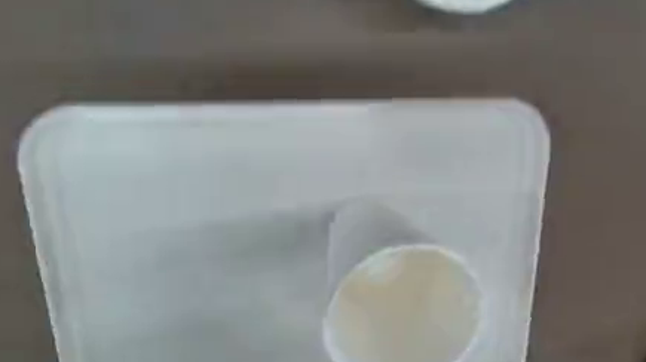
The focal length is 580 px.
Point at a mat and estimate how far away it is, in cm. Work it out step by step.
Pixel: (184, 215)
Edge pixels: (40, 273), (536, 266)
Apparent span = sqrt((536 - 40)**2 + (273 - 266)**2) = 496 px
Real span ~ 30.7 cm
Distance = focal length * real span / apparent span = 580 * 30.7 / 496 = 35.9 cm
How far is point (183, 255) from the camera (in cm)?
34.2
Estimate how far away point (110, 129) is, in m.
0.311
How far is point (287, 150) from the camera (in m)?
0.334
